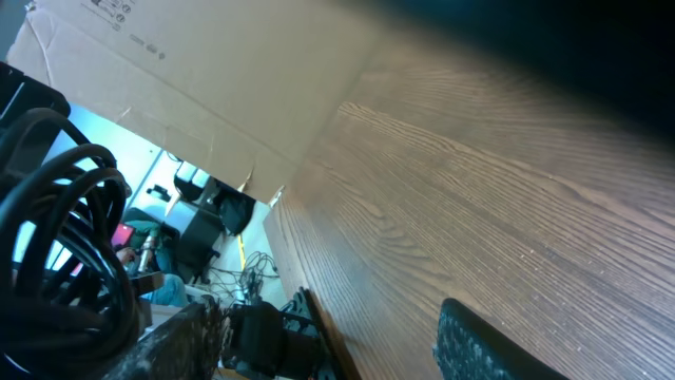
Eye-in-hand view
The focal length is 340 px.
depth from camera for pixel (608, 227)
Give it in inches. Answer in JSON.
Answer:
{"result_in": 12.3}
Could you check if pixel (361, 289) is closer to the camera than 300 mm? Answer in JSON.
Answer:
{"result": false}
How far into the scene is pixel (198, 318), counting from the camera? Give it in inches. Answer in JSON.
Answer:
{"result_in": 3.0}
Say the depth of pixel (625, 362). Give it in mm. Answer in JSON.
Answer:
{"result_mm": 262}
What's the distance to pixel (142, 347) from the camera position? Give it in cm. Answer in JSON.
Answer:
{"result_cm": 6.6}
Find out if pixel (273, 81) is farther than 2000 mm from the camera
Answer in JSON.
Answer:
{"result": false}
